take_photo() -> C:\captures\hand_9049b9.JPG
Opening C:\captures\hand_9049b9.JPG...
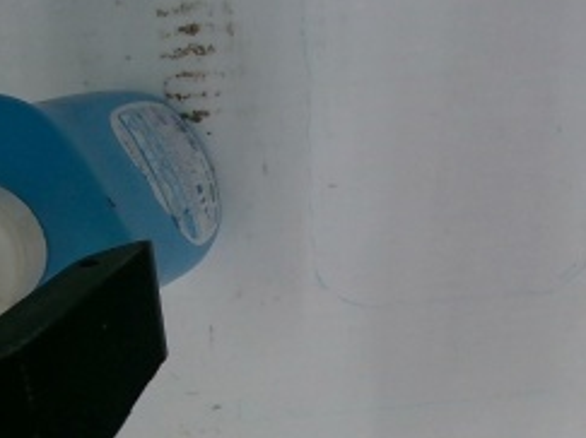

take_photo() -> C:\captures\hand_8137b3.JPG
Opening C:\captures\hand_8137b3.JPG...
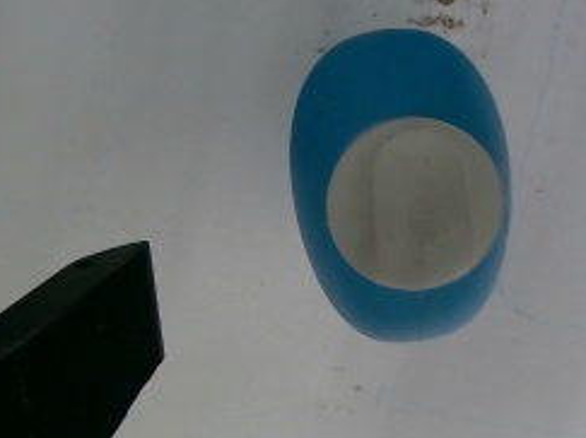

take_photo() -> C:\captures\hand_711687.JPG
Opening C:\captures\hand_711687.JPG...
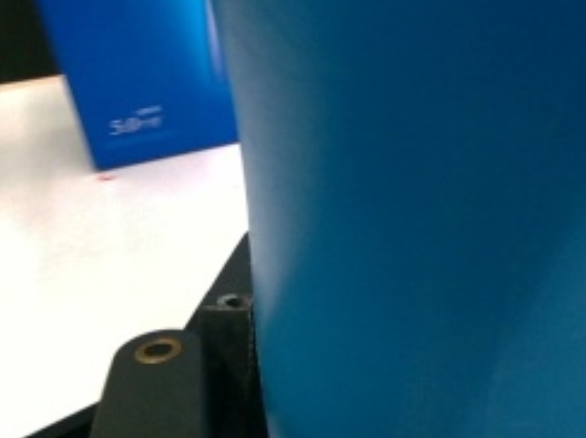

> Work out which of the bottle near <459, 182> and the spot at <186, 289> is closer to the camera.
The bottle near <459, 182>
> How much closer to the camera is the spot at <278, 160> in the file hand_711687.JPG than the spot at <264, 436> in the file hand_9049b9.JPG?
28.3 cm
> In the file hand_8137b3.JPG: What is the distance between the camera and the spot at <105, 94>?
Around 28.9 cm
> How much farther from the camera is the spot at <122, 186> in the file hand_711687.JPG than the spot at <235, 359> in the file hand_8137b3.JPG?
5.5 cm
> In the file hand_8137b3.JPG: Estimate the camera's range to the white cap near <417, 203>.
Around 8.5 cm
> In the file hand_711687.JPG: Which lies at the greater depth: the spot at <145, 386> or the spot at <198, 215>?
The spot at <198, 215>
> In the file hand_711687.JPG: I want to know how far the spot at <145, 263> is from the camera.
Around 29.9 cm
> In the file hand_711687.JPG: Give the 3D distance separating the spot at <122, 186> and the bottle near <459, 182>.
Around 35.0 cm
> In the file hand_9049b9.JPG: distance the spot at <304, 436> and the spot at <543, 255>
Around 19.2 cm
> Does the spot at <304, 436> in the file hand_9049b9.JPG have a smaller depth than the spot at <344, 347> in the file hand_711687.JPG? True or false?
False
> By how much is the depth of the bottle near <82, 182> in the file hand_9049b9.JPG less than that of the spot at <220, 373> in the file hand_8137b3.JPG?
17.1 cm
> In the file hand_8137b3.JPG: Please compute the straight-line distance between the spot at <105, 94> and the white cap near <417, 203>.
Around 24.2 cm
